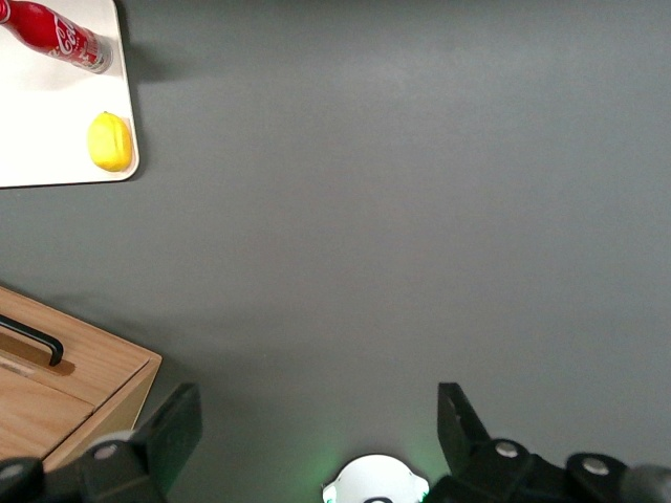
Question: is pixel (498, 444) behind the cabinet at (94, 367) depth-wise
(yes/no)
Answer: No

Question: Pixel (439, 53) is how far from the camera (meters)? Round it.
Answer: 0.59 meters

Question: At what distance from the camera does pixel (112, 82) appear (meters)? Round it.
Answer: 0.58 meters

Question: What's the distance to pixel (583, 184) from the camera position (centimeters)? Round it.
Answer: 63 centimeters

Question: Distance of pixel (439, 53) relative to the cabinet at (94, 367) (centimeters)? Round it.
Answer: 67 centimeters

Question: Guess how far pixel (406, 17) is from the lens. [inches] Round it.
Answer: 23 inches

